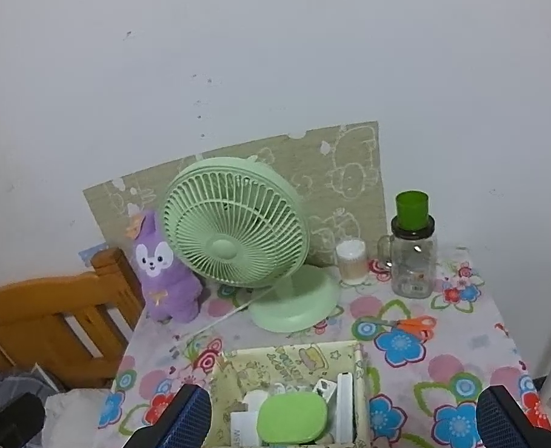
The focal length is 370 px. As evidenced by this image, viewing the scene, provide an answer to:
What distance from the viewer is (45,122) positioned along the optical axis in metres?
0.643

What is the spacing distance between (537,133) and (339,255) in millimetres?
460

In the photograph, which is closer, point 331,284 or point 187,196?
point 187,196

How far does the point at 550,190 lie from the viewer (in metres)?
0.629

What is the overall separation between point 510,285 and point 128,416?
870mm

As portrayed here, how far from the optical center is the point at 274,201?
0.469 metres

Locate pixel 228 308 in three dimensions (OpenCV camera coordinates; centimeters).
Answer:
(-9.6, 16.4, 72.6)

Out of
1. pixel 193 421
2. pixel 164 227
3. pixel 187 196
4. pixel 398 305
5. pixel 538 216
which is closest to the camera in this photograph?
pixel 193 421

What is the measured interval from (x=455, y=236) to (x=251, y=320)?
44.7cm

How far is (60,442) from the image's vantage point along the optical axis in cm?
58.3

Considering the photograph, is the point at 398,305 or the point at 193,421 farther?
the point at 398,305

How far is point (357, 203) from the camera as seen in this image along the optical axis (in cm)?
69.7

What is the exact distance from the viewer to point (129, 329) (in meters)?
0.901

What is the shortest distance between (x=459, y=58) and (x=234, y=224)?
46.0 centimetres

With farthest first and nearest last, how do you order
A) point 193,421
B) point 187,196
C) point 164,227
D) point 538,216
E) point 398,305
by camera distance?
point 538,216 > point 398,305 > point 164,227 > point 187,196 > point 193,421

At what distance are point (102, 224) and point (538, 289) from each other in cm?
104.5

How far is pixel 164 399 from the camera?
561 mm

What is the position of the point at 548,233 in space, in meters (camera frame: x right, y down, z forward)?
(0.607, -0.003, 0.677)

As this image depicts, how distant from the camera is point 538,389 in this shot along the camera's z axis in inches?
37.28

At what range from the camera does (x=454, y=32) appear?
517 millimetres

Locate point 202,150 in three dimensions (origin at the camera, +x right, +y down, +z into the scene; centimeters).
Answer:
(-13.5, -13.6, 66.8)

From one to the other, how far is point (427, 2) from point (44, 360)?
4.316 ft
